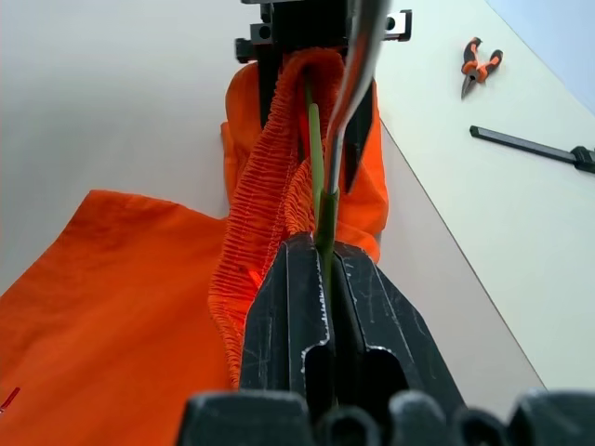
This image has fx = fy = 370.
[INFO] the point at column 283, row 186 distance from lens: 14.5 cm
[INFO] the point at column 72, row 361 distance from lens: 21.5 cm
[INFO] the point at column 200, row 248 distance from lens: 26.7 cm
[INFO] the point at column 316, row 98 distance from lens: 14.6 cm
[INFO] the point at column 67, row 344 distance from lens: 22.1 cm
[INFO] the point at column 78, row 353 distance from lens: 21.8 cm
